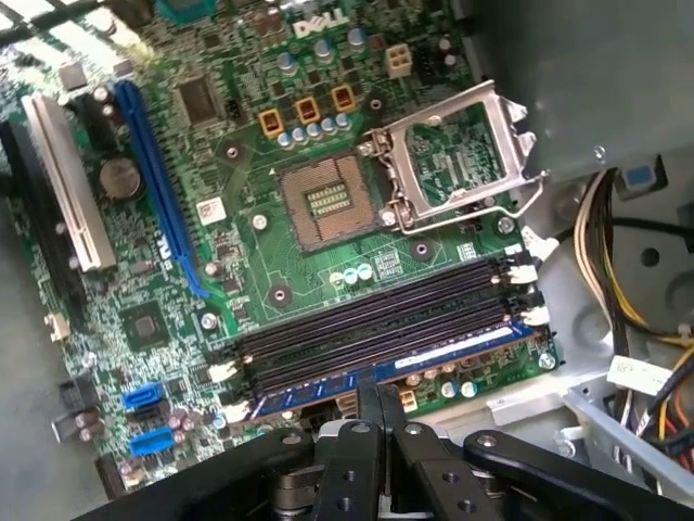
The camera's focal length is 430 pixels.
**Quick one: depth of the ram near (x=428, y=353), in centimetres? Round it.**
19

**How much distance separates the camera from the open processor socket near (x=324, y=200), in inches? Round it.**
8

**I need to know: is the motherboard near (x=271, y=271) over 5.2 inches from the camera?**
yes

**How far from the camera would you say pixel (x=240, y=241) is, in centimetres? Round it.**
22

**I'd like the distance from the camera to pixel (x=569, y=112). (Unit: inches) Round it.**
6

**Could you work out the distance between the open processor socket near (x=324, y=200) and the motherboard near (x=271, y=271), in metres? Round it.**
0.04

